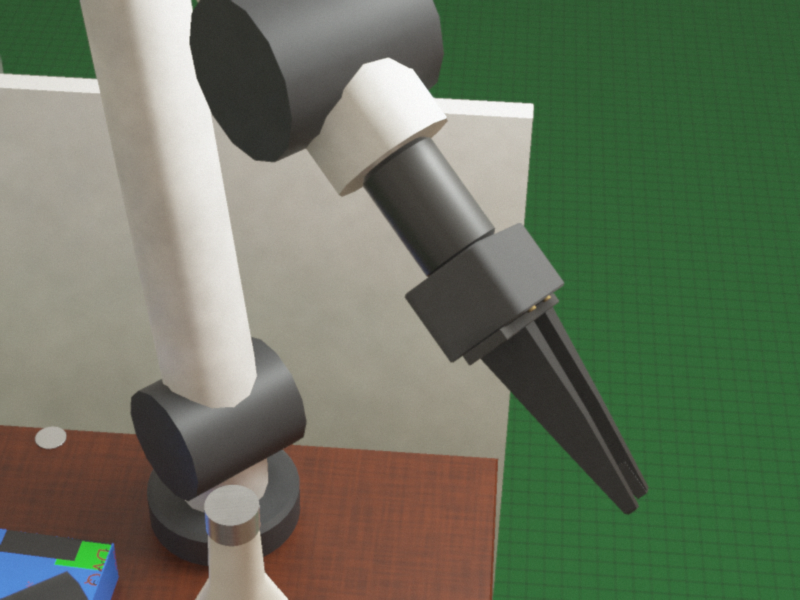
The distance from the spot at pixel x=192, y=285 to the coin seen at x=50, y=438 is 0.30 metres.
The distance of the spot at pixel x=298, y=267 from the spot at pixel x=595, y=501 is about 1.05 metres.
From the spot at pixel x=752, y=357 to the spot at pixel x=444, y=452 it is 1.16 metres.
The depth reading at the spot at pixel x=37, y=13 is 3.39 metres.
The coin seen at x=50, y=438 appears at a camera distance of 1.36 metres.
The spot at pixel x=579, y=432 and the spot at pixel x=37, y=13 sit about 2.78 metres from each other.
